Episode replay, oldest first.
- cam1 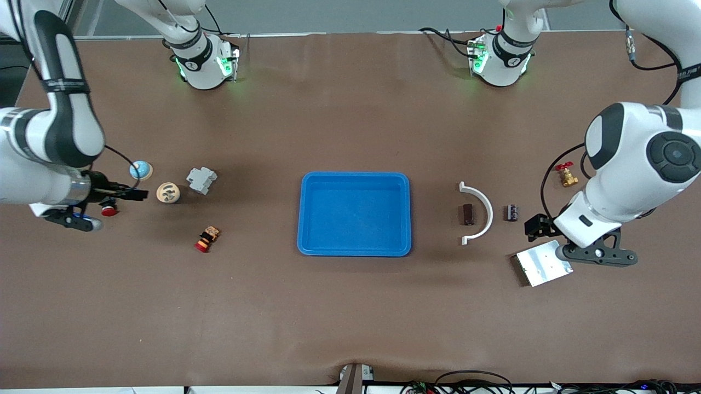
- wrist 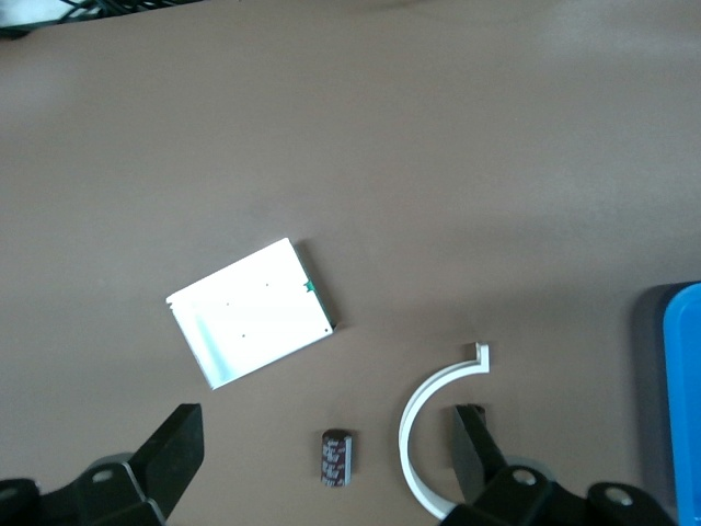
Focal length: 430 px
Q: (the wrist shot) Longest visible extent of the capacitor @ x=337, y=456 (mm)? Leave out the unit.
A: 53
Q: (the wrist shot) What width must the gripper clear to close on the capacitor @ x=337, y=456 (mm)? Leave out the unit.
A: 30
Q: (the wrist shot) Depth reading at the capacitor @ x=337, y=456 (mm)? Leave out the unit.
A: 409
